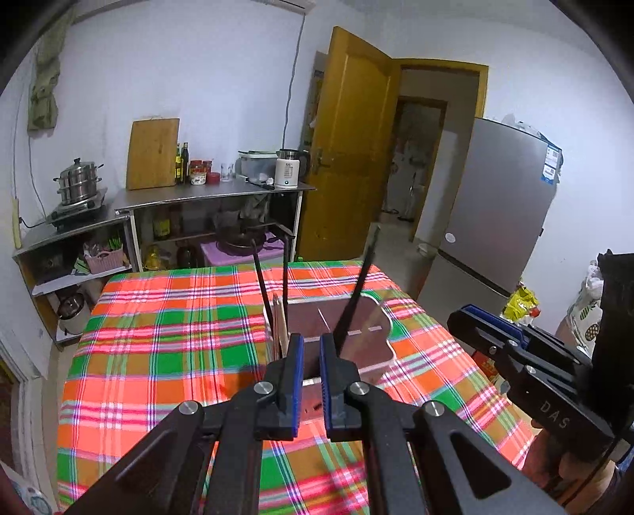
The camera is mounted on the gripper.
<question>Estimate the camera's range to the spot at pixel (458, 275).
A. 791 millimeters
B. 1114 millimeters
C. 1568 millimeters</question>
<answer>B</answer>
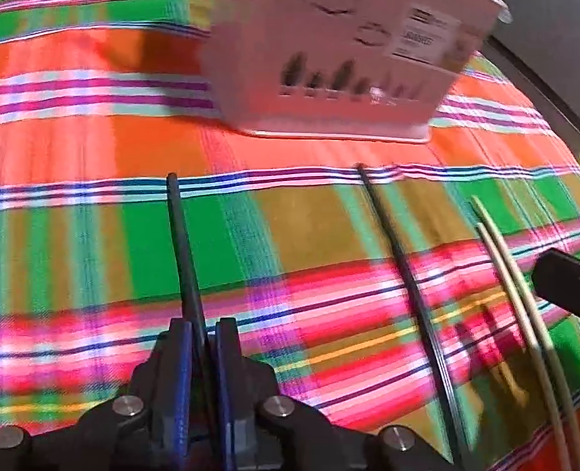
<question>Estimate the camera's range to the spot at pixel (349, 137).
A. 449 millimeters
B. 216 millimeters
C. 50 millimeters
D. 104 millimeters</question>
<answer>B</answer>
